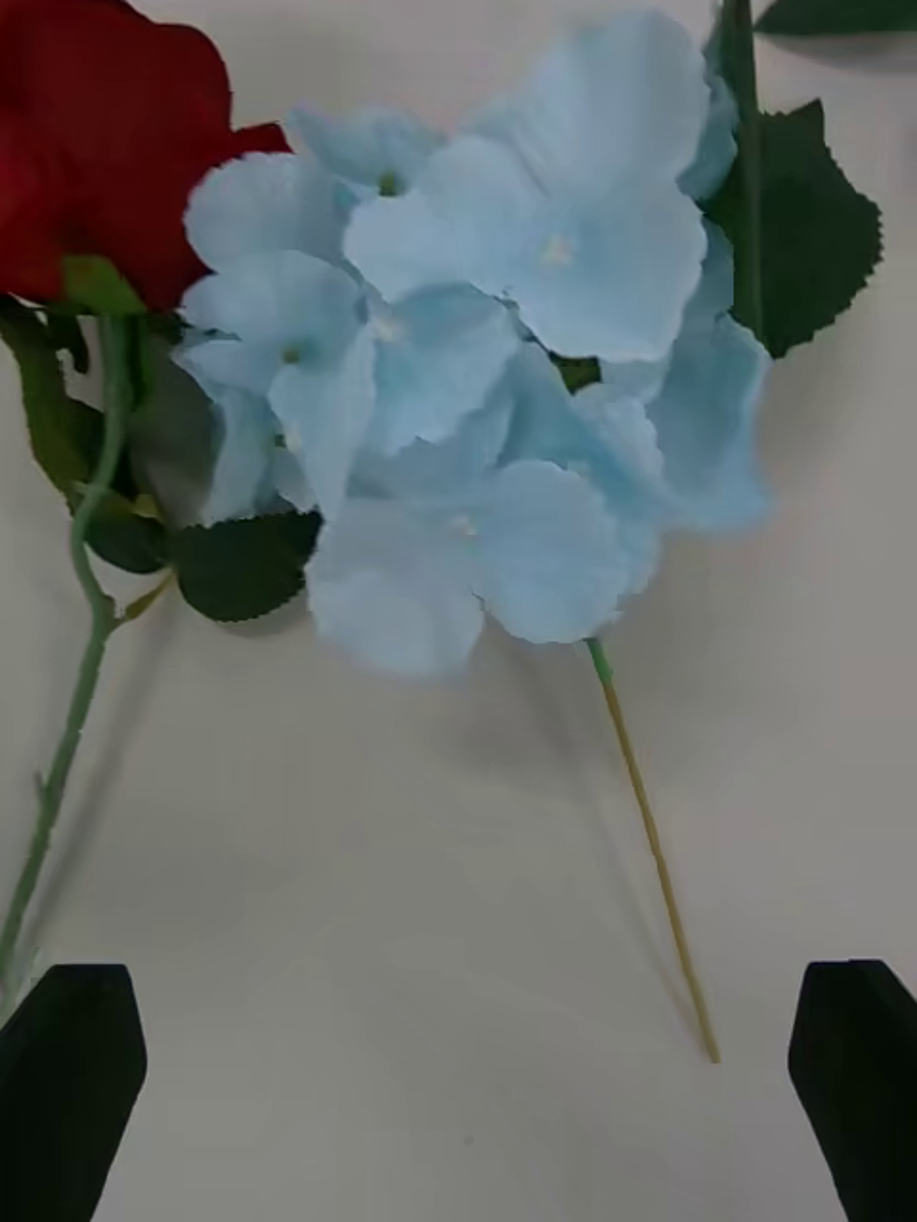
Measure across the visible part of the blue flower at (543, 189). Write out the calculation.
Physical size ≈ 4.2 cm
Edges: (508, 299), (595, 28)
Size in the image = sqrt((595 - 508)^2 + (299 - 28)^2) = 285 px
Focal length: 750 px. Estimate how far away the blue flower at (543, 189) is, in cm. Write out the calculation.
Distance from the camera = focal length * physical size / size in the image = 750 * 4.2 / 285 = 11.1 cm
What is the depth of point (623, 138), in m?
0.11
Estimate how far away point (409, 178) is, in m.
0.15
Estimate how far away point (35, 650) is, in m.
0.24
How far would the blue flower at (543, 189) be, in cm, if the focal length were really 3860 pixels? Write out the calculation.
Distance from the camera = focal length * physical size / size in the image = 3860 * 4.2 / 285 = 56.9 cm
